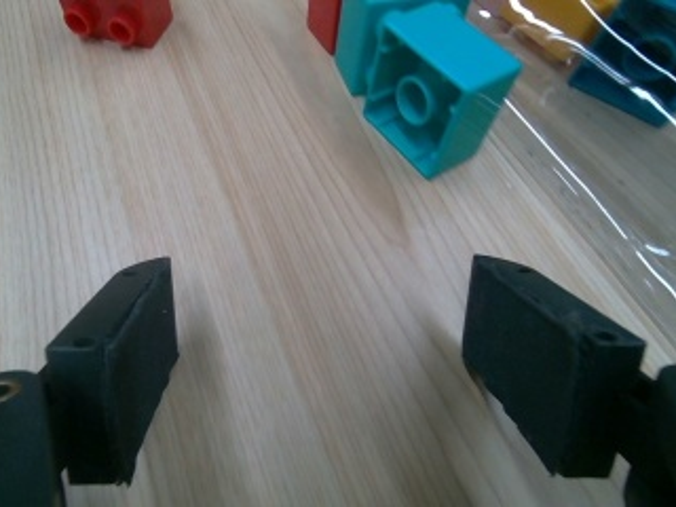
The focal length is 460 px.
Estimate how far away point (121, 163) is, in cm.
13.2
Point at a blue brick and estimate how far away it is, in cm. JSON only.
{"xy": [442, 74], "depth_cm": 10.8}
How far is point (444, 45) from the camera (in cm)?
11.2
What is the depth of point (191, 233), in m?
0.121
